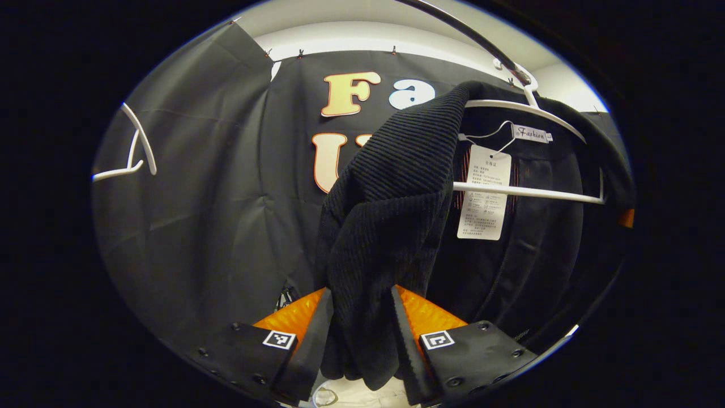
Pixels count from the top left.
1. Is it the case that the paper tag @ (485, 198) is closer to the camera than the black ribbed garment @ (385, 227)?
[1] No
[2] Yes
1
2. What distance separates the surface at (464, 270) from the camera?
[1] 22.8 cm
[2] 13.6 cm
2
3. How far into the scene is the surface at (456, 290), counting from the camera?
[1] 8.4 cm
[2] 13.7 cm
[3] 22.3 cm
2
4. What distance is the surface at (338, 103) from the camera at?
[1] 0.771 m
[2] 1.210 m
1
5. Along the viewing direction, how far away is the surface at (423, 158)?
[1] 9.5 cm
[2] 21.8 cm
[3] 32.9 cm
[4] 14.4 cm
1
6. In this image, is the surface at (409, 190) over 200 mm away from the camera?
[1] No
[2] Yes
1
